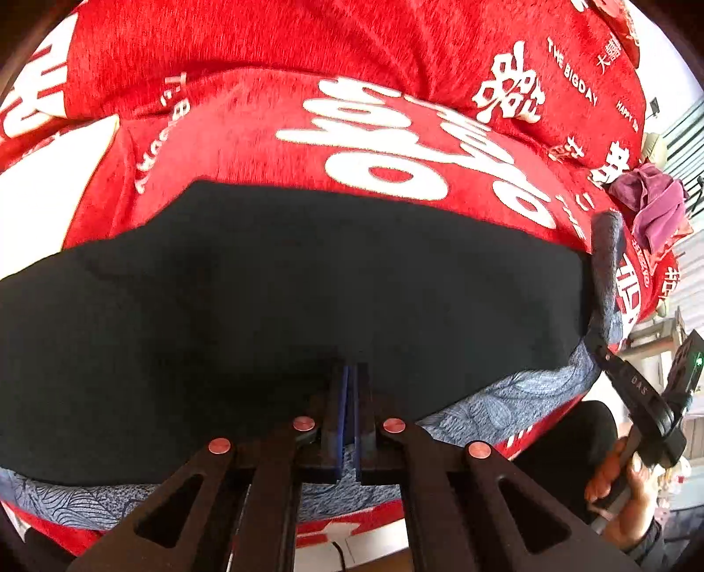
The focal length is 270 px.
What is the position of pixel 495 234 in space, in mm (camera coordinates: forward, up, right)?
(195, 53, 114)

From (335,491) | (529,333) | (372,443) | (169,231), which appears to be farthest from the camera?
(529,333)

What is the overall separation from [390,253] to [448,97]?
40.2 cm

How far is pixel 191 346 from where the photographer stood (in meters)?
0.122

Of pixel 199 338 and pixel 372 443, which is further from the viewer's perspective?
pixel 199 338

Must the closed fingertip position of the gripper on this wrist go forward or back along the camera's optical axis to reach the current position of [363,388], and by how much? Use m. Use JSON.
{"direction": "back", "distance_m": 0.033}

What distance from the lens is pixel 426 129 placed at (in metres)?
0.303

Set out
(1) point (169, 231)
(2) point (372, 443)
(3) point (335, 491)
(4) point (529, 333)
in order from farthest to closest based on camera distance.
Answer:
1. (4) point (529, 333)
2. (1) point (169, 231)
3. (3) point (335, 491)
4. (2) point (372, 443)

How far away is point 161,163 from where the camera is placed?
0.668ft

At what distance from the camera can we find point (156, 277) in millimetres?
125

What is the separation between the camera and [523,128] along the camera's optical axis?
0.412 metres

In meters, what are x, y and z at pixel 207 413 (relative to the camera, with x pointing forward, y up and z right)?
(0.113, -0.057, -0.073)

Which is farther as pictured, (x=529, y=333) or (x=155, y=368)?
(x=529, y=333)

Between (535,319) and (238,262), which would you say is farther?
(535,319)

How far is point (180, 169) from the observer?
0.193 metres

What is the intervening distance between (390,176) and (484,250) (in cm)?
10.7

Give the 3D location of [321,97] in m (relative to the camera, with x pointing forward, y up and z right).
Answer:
(0.282, 0.265, -0.043)

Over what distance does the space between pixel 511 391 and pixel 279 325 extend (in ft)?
0.498

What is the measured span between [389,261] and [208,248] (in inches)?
4.21

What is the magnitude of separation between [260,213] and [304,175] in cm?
7.6

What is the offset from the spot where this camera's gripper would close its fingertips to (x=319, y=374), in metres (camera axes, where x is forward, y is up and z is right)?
(0.003, -0.003, -0.017)

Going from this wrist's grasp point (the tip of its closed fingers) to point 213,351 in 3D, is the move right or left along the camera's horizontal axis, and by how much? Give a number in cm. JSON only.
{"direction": "left", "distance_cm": 7.2}

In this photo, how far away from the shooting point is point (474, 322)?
16.4 centimetres

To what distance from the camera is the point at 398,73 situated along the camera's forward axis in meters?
0.297

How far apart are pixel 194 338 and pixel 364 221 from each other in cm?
12.1

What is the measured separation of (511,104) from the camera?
355mm

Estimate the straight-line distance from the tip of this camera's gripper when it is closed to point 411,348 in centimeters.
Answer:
3.8
